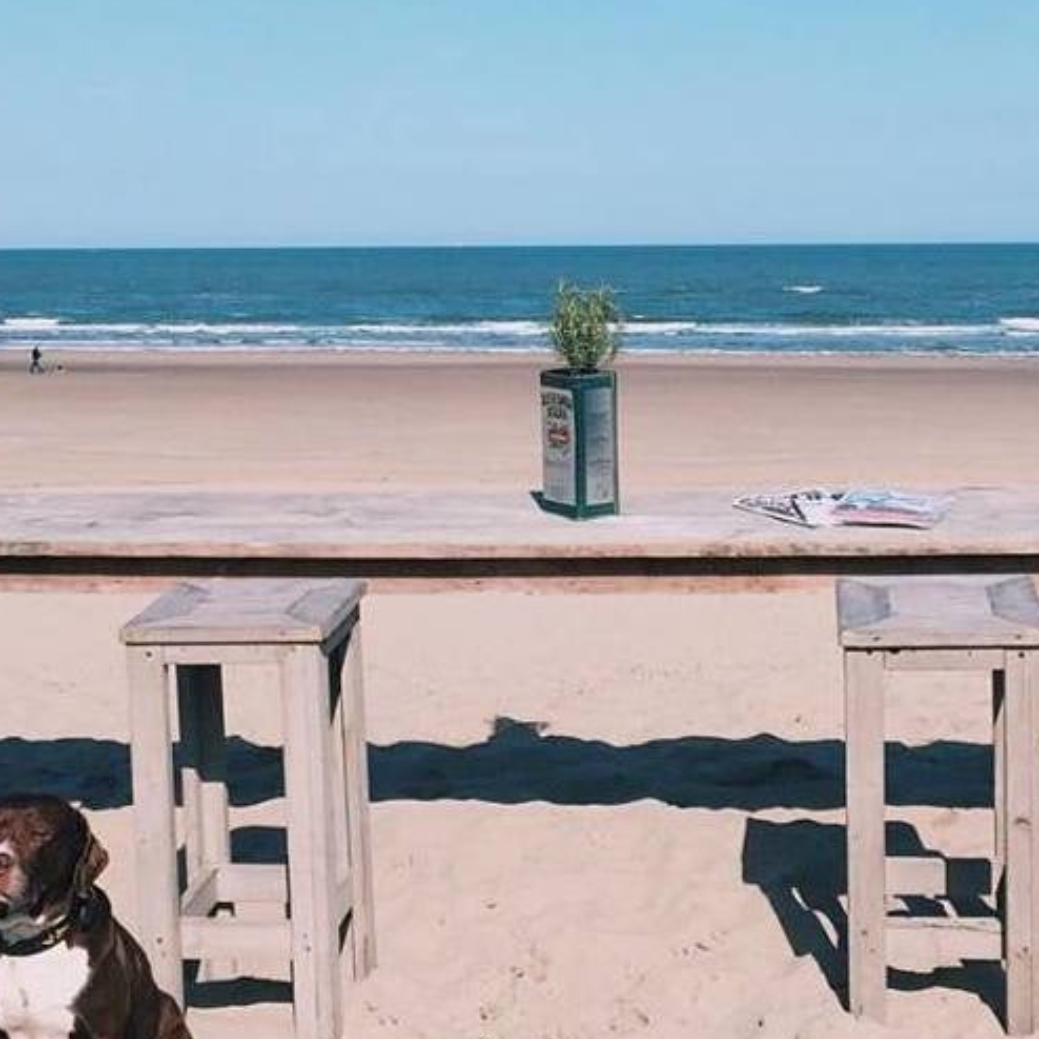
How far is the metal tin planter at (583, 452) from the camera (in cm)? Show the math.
Opposite edges: (578, 370), (579, 519)
Real span ≈ 38.8 cm
Apparent span = √((579 − 578)² + (519 − 370)²) = 149 px
Focal length ≈ 2250 px
Distance from the camera = focal length × real span / apparent span = 2250 × 38.8 / 149 = 585.9 cm
